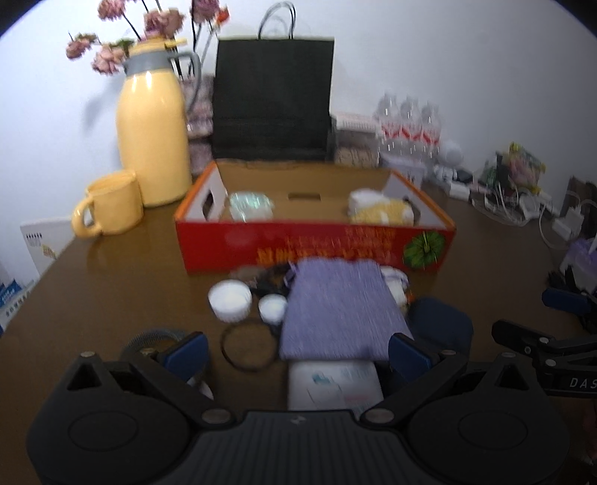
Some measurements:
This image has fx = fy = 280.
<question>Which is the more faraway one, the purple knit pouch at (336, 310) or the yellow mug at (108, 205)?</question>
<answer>The yellow mug</answer>
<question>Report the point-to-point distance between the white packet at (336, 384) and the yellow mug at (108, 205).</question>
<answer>408 mm</answer>
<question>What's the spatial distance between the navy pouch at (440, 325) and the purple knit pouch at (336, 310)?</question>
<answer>101 mm</answer>
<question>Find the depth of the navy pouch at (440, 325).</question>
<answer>226 mm</answer>
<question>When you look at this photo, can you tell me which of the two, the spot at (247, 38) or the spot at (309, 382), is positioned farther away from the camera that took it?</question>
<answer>The spot at (247, 38)</answer>
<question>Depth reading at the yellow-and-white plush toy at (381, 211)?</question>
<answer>356 mm</answer>
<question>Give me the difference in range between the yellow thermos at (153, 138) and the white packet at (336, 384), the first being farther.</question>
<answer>224 mm</answer>
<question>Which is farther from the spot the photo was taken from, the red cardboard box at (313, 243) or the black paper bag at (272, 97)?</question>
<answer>The black paper bag</answer>
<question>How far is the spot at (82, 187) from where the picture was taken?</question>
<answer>675 mm</answer>
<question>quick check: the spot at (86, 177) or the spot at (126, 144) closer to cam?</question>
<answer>The spot at (126, 144)</answer>
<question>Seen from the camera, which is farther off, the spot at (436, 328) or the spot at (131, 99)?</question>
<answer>The spot at (131, 99)</answer>
